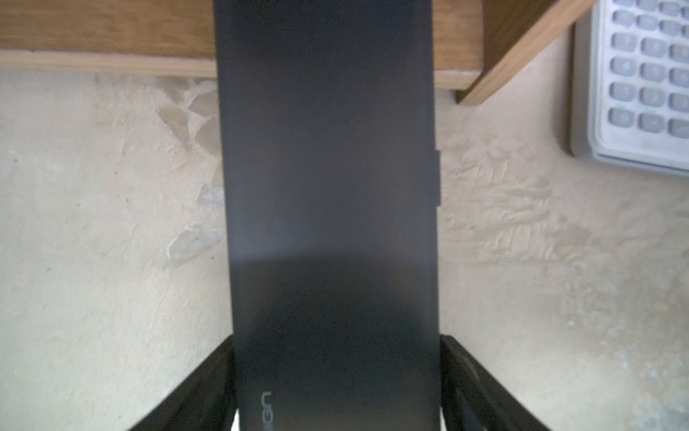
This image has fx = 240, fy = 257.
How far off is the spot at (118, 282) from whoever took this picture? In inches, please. I'd say 4.4 in.
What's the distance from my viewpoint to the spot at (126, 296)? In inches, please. 4.3 in from the camera.
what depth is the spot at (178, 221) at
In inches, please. Roughly 4.5 in.
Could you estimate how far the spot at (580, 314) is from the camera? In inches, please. That's 4.6 in.
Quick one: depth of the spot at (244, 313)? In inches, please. The depth is 2.9 in.
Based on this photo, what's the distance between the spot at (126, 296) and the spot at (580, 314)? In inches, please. Estimated: 8.5 in.
